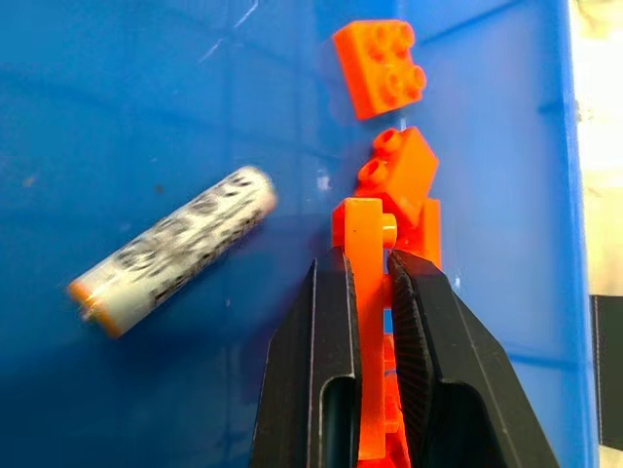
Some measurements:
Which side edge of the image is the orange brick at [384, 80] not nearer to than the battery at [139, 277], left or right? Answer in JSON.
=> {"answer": "left"}
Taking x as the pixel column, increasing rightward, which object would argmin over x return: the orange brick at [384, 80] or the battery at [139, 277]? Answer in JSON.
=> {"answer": "the battery"}
